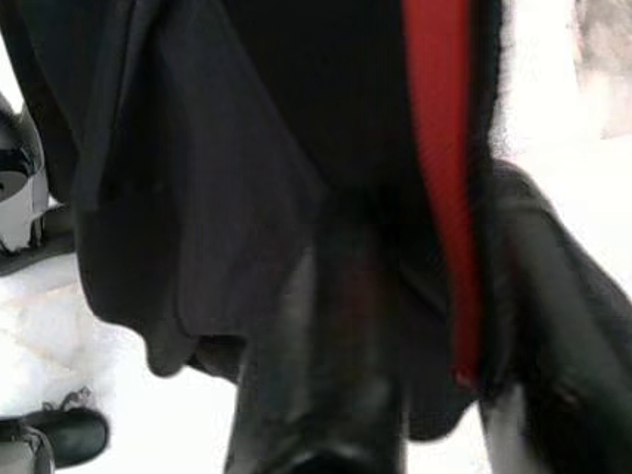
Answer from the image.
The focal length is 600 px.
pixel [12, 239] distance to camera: 69.3 centimeters
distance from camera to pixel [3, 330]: 77.8 centimeters
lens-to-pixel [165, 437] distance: 78.5 centimeters
